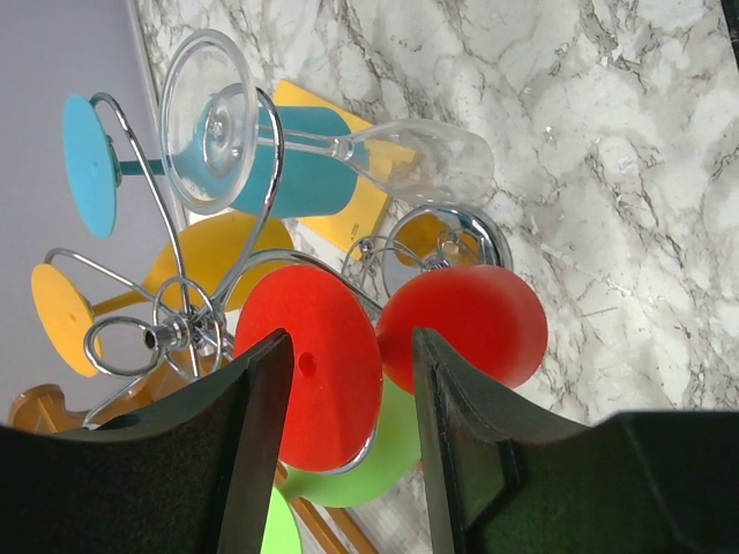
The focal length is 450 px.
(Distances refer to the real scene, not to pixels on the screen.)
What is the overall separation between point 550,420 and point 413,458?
26.2 centimetres

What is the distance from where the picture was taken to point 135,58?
2.515ft

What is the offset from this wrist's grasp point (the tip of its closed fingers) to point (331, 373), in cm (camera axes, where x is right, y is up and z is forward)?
(-0.7, -1.2, 0.1)

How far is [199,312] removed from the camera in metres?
0.235

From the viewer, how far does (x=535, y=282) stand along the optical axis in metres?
0.448

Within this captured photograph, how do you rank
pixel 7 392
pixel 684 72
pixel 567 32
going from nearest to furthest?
1. pixel 684 72
2. pixel 567 32
3. pixel 7 392

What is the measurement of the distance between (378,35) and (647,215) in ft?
1.125

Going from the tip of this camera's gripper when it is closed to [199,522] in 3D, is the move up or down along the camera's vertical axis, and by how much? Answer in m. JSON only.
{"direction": "down", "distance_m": 0.019}

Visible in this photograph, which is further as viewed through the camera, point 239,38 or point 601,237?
point 239,38

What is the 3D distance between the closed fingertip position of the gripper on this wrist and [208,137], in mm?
108

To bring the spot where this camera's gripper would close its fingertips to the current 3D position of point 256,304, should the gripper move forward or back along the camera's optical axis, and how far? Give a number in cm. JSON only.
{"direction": "forward", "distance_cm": 2.4}

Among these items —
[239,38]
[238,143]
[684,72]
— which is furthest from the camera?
[239,38]

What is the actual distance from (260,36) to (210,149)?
0.508 meters

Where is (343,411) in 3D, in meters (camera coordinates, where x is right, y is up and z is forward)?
(-0.010, -0.042, 0.148)

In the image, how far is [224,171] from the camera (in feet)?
0.596

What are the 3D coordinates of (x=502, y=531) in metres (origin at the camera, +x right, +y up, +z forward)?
(0.017, -0.033, 0.060)

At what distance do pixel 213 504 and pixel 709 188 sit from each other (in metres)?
0.431

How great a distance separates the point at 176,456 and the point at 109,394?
67.3 cm

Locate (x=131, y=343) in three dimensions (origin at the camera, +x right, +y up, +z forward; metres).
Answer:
(-0.361, -0.090, 0.668)

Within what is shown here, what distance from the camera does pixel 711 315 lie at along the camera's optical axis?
37.3 centimetres

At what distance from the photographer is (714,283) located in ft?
1.212

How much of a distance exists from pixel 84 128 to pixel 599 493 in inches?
11.13

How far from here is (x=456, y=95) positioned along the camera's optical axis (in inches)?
18.46

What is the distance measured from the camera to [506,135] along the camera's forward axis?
1.465 feet

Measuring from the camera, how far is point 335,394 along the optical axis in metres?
0.150

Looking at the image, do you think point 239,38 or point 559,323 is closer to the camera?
point 559,323

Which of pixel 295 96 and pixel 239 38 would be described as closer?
pixel 295 96
